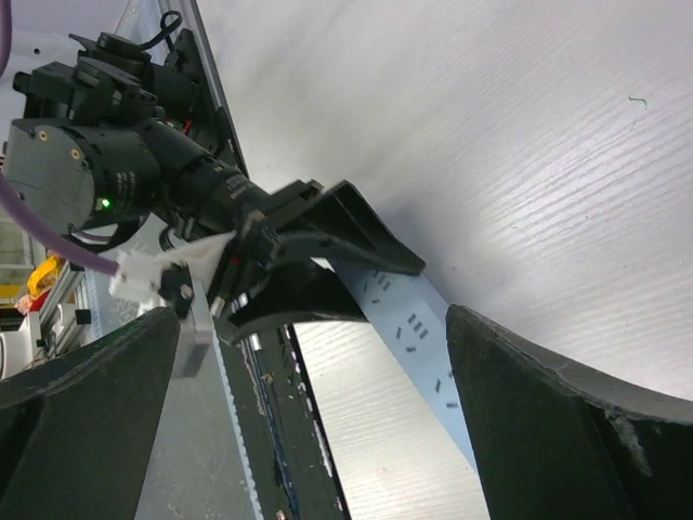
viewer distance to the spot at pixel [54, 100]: 28.6 centimetres
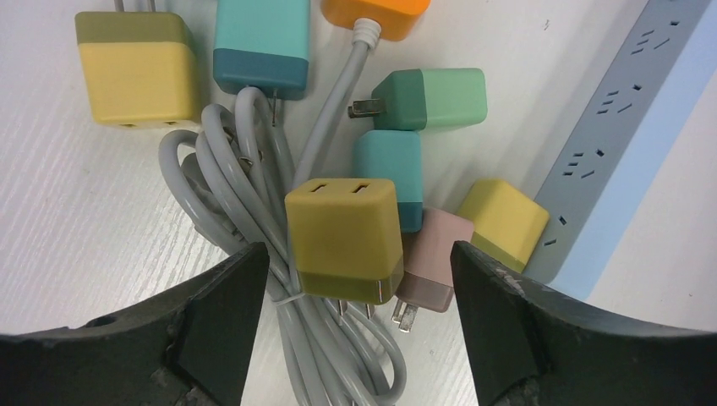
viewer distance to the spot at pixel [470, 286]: 12.2 centimetres
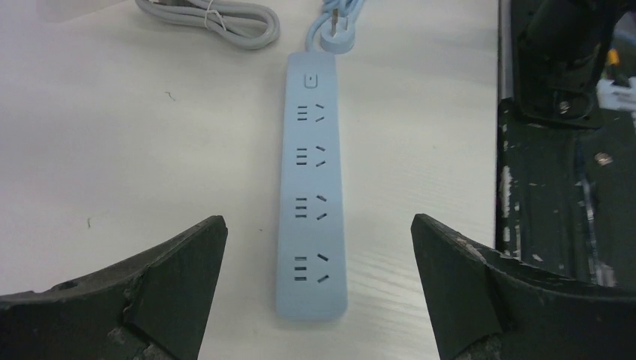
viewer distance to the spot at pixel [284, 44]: 34.6 centimetres
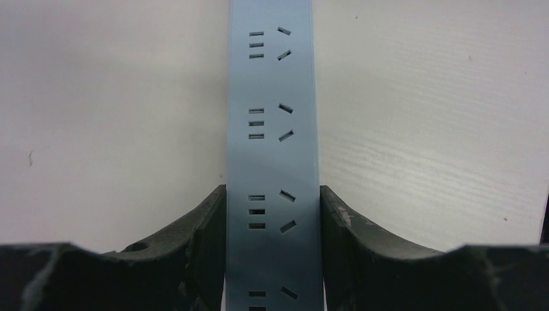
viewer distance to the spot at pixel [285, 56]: 13.9 centimetres
